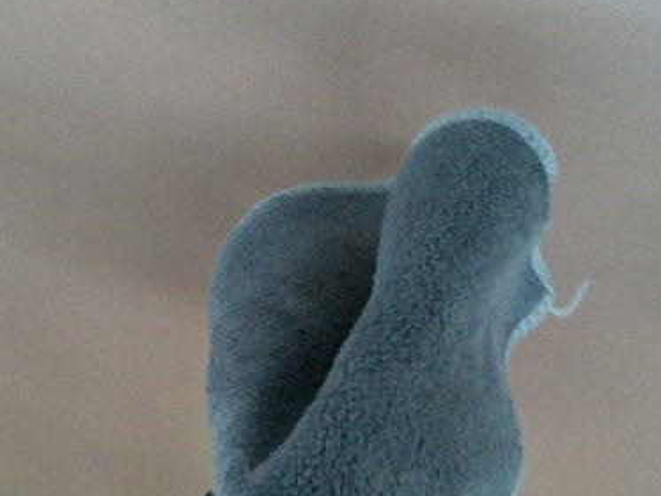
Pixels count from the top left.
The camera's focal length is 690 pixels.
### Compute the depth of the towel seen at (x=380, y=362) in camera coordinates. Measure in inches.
5.9

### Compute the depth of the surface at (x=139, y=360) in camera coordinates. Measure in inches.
24.0

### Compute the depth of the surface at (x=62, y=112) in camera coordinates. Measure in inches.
21.1

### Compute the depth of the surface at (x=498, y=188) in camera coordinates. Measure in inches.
7.2

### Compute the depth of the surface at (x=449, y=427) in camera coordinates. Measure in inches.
5.8

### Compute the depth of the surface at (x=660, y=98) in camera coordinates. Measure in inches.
15.7

